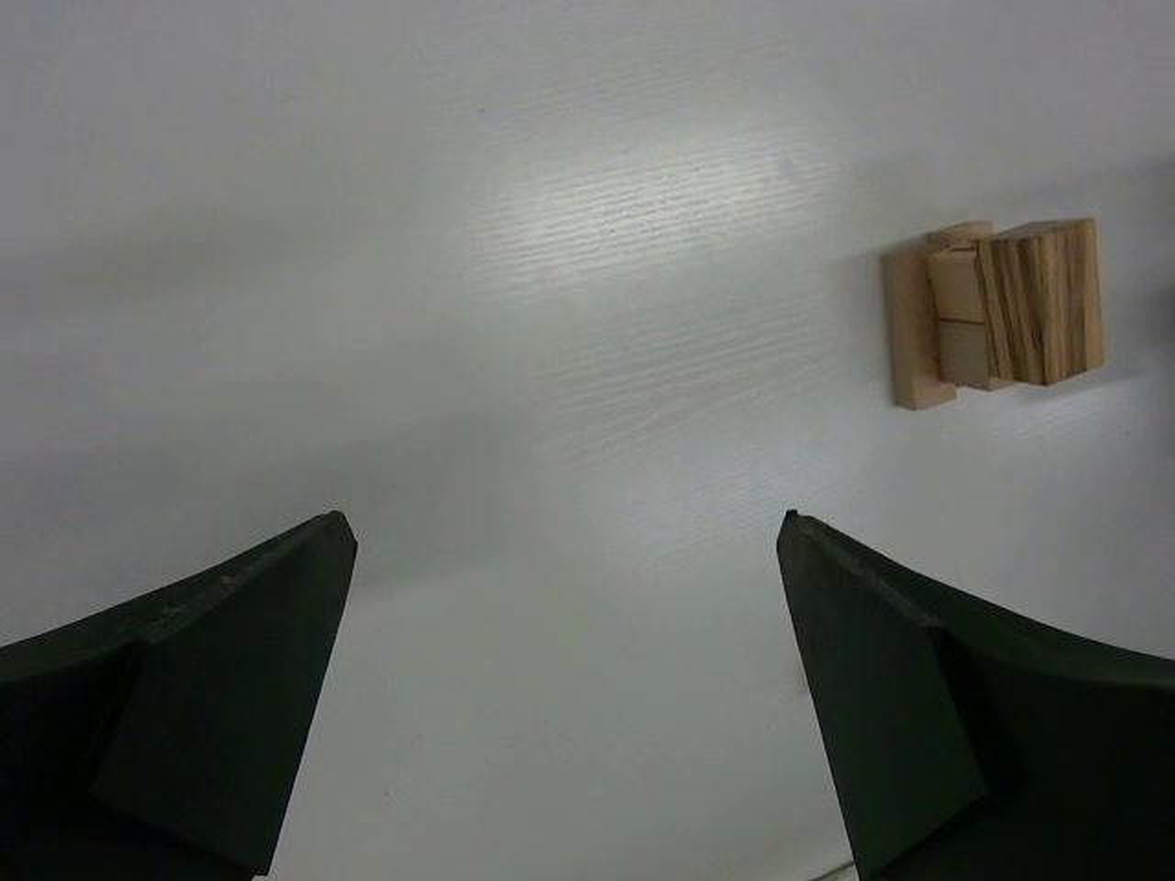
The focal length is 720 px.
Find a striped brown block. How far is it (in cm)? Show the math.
Location: (1038, 267)
Endpoints: (1035, 224), (1046, 383)
Size in pixels = √((1046 - 1035)² + (383 - 224)²) = 159 px
Physical size ≈ 6.2 cm
Distance = focal length × physical size / size in pixels = 720 × 6.2 / 159 = 28.1 cm
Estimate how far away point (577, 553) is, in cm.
32.5
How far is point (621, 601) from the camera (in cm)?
33.7
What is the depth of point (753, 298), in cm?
31.9
